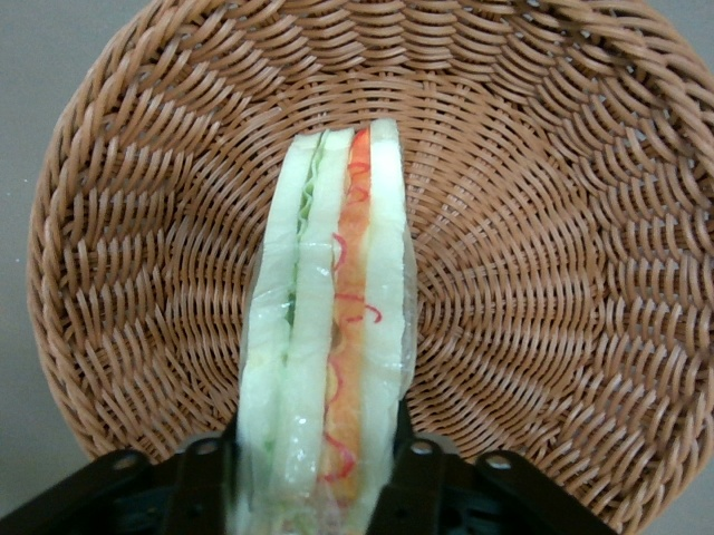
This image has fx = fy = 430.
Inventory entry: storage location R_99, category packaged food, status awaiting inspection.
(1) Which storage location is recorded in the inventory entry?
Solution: The recorded storage location is R_99.
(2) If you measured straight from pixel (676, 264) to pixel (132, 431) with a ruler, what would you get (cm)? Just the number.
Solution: 25.6
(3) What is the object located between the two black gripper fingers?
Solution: It is a sandwich in clear plastic wrapping.
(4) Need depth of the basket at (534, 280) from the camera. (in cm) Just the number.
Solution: 20.6
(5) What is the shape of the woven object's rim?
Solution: Round
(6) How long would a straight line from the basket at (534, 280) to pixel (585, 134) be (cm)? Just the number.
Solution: 6.8
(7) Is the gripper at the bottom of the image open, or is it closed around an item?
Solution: The gripper is closed around an item.
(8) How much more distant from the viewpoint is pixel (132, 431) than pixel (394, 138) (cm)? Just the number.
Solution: 4.5
